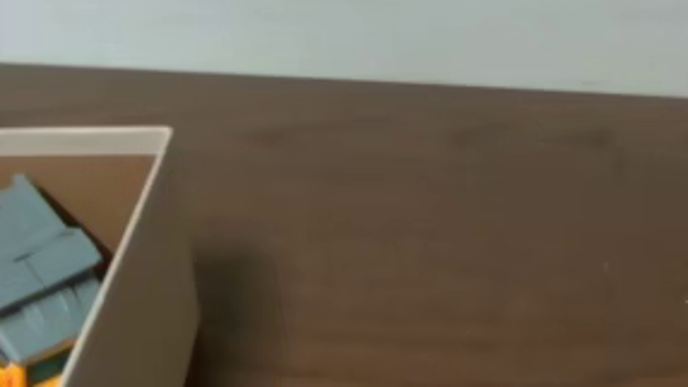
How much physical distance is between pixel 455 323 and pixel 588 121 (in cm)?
25.0

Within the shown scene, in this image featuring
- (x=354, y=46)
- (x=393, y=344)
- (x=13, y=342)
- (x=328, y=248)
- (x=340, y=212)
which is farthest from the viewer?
(x=354, y=46)

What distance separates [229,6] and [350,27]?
0.298 feet

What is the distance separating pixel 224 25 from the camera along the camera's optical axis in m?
0.60

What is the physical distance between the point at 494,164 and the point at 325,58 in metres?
0.17

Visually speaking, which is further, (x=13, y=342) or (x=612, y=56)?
(x=612, y=56)

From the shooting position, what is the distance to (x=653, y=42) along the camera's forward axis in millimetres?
563

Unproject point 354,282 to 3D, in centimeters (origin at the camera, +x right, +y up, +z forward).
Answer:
(0.7, -4.5, 40.2)

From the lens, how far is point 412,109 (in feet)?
1.89

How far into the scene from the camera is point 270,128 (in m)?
0.55

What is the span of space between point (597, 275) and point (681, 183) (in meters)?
0.12

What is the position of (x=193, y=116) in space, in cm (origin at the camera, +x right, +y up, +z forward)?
(-10.5, 5.5, 56.7)

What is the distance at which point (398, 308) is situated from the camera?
38.3 centimetres

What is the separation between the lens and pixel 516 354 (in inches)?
13.84

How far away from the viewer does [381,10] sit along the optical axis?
577mm

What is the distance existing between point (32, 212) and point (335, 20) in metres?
0.33

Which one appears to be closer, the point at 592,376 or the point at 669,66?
the point at 592,376

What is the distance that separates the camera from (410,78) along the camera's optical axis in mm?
604

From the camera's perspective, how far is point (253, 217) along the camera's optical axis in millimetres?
455

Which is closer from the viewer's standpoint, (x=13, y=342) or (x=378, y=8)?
(x=13, y=342)

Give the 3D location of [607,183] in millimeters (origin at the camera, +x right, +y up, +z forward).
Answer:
(166, 6, 478)

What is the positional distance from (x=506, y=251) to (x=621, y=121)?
19.5cm

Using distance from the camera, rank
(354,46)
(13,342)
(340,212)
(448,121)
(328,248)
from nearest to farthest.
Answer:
(13,342) → (328,248) → (340,212) → (448,121) → (354,46)
